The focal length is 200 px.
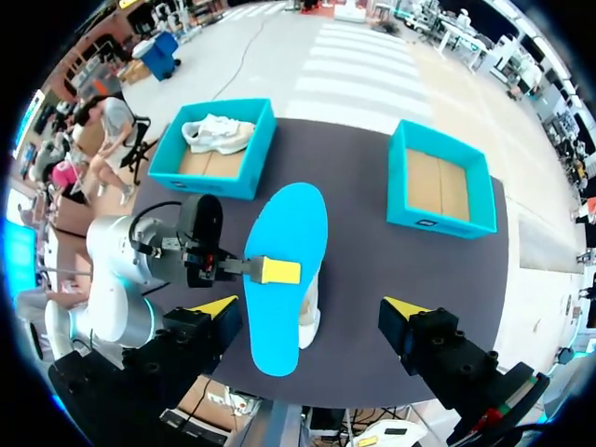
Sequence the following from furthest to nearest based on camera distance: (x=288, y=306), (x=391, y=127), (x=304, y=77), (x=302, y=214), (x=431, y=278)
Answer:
(x=304, y=77), (x=391, y=127), (x=431, y=278), (x=302, y=214), (x=288, y=306)

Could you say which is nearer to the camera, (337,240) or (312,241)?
(312,241)

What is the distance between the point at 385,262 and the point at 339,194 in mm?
245

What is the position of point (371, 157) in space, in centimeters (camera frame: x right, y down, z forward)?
(20.1, -23.8, 60.5)

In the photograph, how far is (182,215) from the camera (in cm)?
18.5

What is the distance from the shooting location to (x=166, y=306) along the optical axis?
1.705 ft

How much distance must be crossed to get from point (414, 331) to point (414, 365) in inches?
0.69

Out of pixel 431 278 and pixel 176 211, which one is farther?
pixel 176 211

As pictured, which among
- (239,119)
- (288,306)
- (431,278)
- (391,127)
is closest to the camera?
(288,306)

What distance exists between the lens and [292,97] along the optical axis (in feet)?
5.219

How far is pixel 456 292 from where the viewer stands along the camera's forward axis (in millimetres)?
514

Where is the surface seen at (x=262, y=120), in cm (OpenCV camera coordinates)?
(-13.9, -31.0, 48.7)

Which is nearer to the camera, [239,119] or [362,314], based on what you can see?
[362,314]

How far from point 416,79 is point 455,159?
6.990ft

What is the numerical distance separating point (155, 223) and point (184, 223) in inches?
2.61

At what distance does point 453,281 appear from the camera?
523 millimetres

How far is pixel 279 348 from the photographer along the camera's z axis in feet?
0.667

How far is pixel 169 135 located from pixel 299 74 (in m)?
1.822

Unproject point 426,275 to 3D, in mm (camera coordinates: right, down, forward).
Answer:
(366, 146, 531)

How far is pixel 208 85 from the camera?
1704mm

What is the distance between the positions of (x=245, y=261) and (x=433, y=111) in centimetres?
239.1

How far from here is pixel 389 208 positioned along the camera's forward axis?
0.543 metres

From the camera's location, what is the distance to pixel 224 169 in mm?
596
